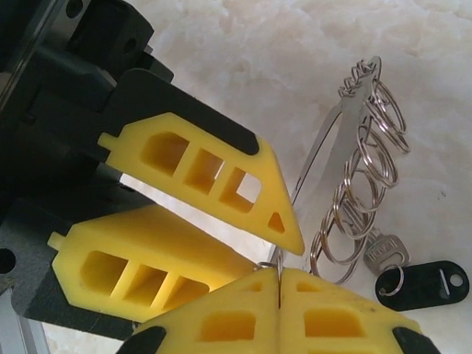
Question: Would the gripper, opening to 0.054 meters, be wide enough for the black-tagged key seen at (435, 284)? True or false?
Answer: True

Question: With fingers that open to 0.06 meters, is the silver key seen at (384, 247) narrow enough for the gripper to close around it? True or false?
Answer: True

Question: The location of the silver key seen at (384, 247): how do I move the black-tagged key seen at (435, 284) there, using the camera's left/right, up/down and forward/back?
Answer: Left by 0.022 meters, up by 0.015 meters, forward by 0.020 meters

